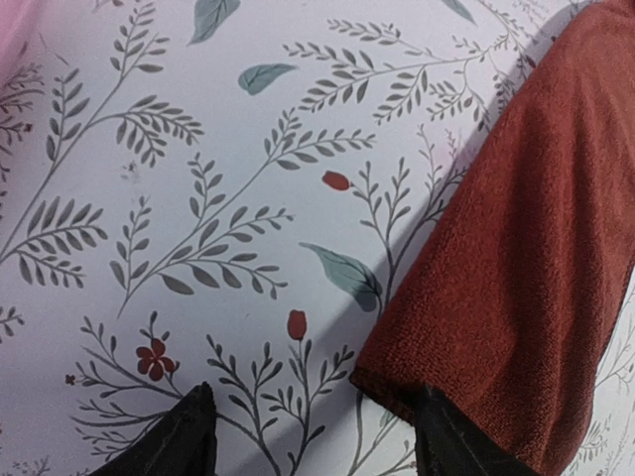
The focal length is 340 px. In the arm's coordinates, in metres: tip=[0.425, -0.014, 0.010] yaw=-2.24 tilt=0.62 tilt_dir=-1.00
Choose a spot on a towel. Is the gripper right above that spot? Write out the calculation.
Towel: pixel (499, 319)
Spot straight below the gripper: (308, 394)
Offset right in the image ≈ 0.071 m
Offset up in the image ≈ 0.021 m
Image right, in the arm's axes = (cos(yaw), sin(yaw)) = (cos(-2.24), sin(-2.24)) = (-0.620, -0.784)
Image up, in the arm's axes = (-sin(yaw), cos(yaw)) = (0.784, -0.620)
Move = offset right × image right + offset up × image up = 0.071 × (-0.620, -0.784) + 0.021 × (0.784, -0.620) = (-0.028, -0.069) m
New position = tip + move = (0.425, -0.014) + (-0.028, -0.069) = (0.397, -0.083) m
Length of the move = √((-0.028)² + (-0.069)²) = 0.074 m
Lined up (within 0.02 m)? 0.074 ≥ 0.02, so no
